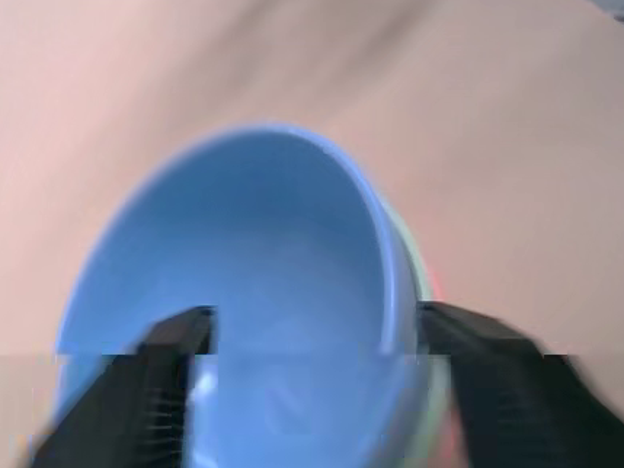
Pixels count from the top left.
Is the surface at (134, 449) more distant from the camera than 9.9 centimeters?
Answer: No.
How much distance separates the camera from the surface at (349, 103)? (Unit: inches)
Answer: 11.3 inches.
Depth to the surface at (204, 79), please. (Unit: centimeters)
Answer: 34.4 centimeters.
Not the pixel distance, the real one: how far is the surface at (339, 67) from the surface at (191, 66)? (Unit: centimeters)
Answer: 10.6 centimeters.
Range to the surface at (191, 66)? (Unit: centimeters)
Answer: 35.4 centimeters.
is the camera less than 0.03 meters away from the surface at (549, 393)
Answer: No.
